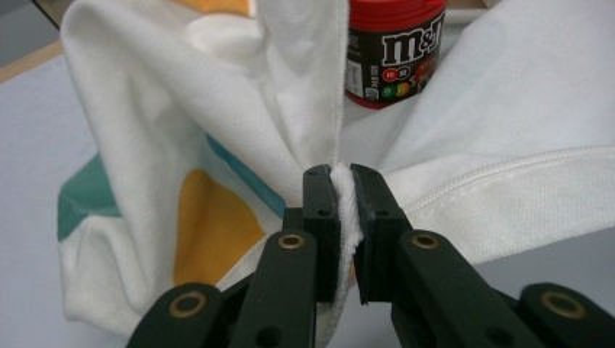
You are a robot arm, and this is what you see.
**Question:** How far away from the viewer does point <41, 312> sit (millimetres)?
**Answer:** 170 millimeters

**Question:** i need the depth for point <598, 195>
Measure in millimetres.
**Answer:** 94 millimeters

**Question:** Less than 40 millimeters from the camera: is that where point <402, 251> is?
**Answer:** nope

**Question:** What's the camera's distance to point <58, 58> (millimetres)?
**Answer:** 333 millimeters

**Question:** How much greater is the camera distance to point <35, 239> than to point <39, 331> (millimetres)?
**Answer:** 36 millimeters

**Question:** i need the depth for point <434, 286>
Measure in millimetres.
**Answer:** 57 millimeters

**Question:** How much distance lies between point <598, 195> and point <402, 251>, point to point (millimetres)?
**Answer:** 73 millimeters

